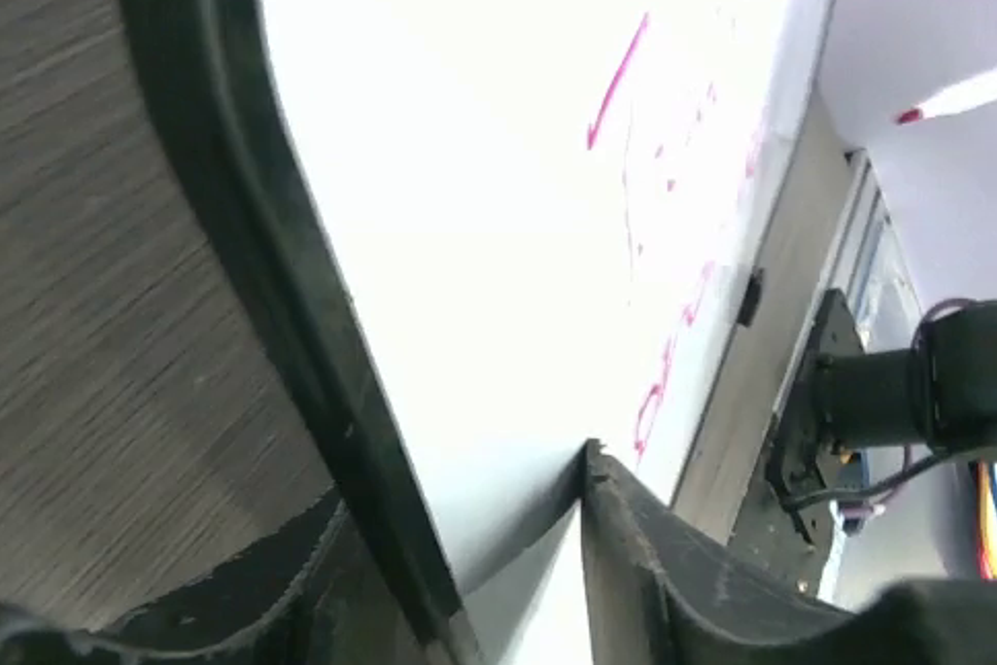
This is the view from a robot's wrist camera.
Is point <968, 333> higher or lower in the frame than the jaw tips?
In the frame, point <968, 333> appears higher than the jaw tips.
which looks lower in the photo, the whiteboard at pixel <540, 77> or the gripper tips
The gripper tips are lower in the photo.
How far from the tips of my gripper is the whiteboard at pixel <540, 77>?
I'd put it at 7.4 cm.
